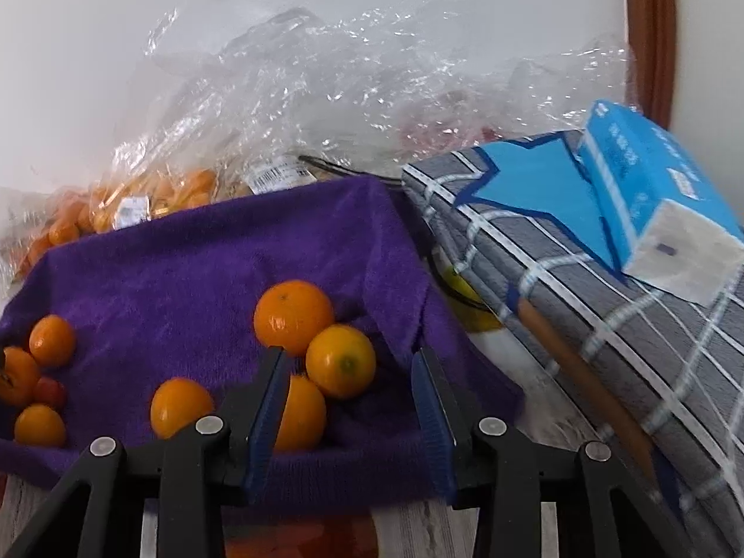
Query: In pixel coordinates where y counts downward from the top row, which of the blue tissue pack at pixel (651, 212) or the yellow-orange fruit at pixel (341, 361) has the smaller y value?
Result: The blue tissue pack
Query: Of the yellow-orange fruit at pixel (341, 361) or the blue tissue pack at pixel (651, 212), which one would someone be wrong to call the one on the left in this photo?
Result: The blue tissue pack
Query: If someone pokes the left side of the yellow-orange fruit at pixel (341, 361) from the camera's perspective, does it slide closer or farther with respect to the blue tissue pack at pixel (651, 212)?
Result: Closer
Query: If the picture were flipped upside down, would the yellow-orange fruit at pixel (341, 361) be above the blue tissue pack at pixel (651, 212)?
Result: Yes
